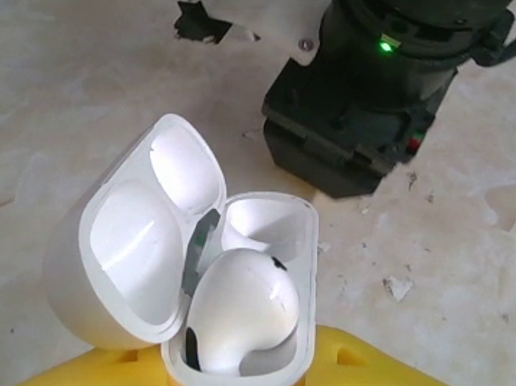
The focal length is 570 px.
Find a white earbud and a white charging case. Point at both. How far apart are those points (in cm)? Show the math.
White earbud: at (244, 310), depth ≈ 7.4 cm
White charging case: at (131, 251), depth ≈ 7.8 cm
Offset in the image plane ≈ 1.7 cm
Depth offset = 7.8 − 7.4 = 0.4 cm
Straight-line distance = √(offset in the image plane² + depth offset²) = √(1.7² + 0.4²) = 1.7 cm
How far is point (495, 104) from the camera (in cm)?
41.4
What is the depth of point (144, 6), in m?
0.381
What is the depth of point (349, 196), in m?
0.279
